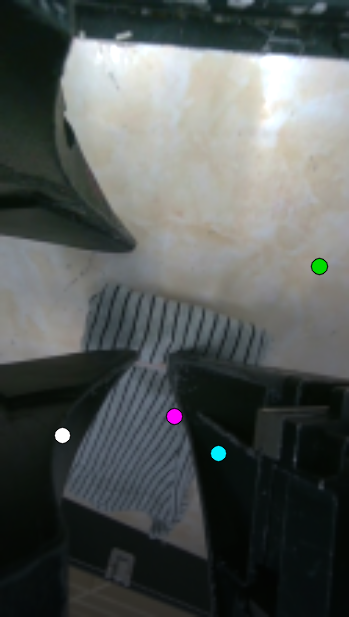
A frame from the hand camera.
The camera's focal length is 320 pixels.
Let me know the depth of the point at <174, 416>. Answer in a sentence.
That's 19.3cm.
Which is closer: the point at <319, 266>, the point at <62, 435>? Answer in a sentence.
The point at <62, 435> is the nearer one.
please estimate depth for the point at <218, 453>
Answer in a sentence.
It's 11.7cm away.
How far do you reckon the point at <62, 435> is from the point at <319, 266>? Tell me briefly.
~12.6cm
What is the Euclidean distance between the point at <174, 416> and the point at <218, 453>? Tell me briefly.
~7.9cm
